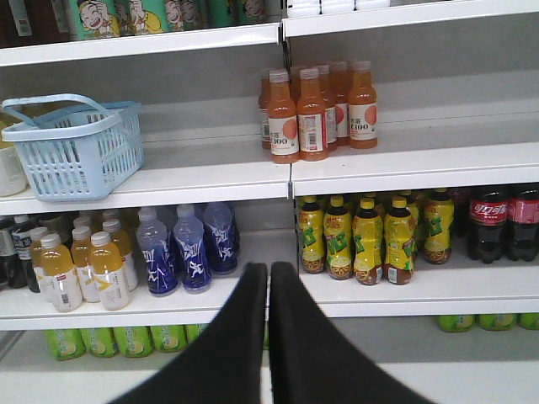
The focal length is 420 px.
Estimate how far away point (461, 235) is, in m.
1.100
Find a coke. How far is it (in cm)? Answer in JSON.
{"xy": [488, 220], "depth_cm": 97.5}
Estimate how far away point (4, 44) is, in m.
0.922
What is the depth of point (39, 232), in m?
1.003
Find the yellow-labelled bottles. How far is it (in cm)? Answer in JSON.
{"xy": [363, 236], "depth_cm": 94.1}
